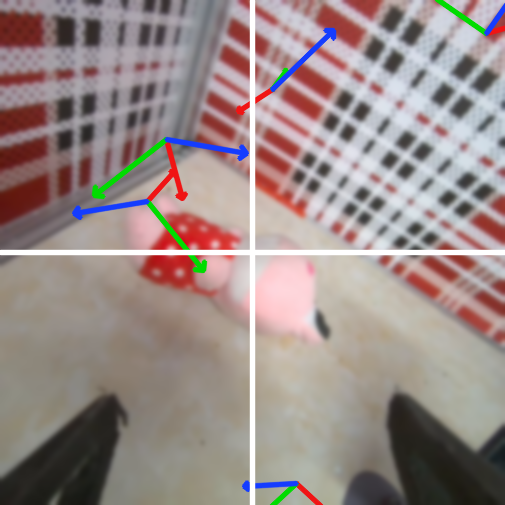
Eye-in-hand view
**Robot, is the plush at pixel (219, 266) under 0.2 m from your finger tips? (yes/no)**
Yes

